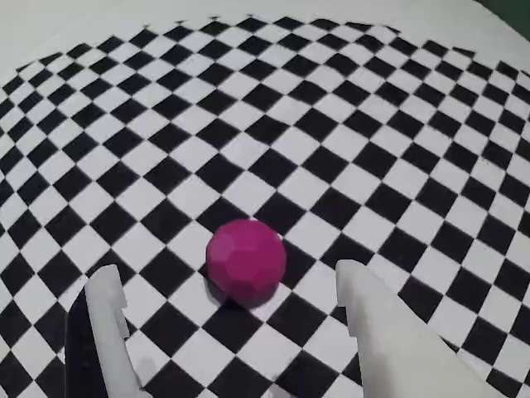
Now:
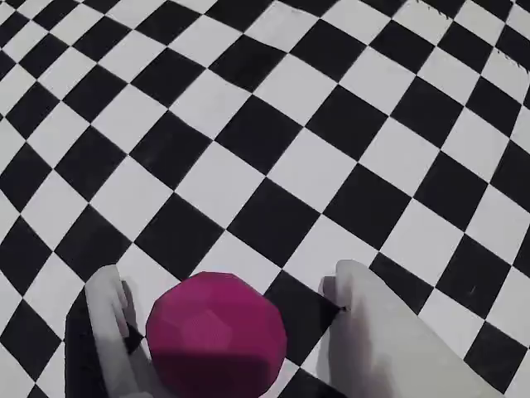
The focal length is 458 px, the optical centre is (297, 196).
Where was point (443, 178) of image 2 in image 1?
[382, 196]
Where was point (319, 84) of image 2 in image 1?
[310, 143]
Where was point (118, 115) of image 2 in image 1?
[186, 152]
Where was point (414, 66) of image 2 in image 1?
[368, 135]
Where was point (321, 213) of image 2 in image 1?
[308, 210]
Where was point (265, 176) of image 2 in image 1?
[276, 190]
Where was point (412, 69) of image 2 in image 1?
[367, 136]
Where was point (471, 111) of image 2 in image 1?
[404, 161]
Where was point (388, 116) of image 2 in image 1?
[350, 162]
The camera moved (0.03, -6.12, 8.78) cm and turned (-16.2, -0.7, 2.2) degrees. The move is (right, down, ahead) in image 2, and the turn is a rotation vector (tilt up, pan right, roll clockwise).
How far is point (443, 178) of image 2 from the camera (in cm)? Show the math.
In image 1: (382, 196)
Lens distortion: too large to triangulate
Depth by eye ≈ 13.6 cm
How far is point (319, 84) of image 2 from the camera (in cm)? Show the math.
In image 1: (310, 143)
Lens distortion: small
Without the rotation = (310, 143) rotated by (16.2, 0.7, -2.2) degrees = (312, 3)
Shift in y = 3 − 84 = -81 px
Pixels from centre = 3 − 196 = -193 px
Depth = (focal length × move down − pixels from centre × move ahead) ÷ shift = (458 × (-6.12) − (-193) × 8.78) ÷ (-81) = (-2802.96 − (-1694.54)) ÷ (-81) = -1108.42 ÷ (-81) = 13.7 cm
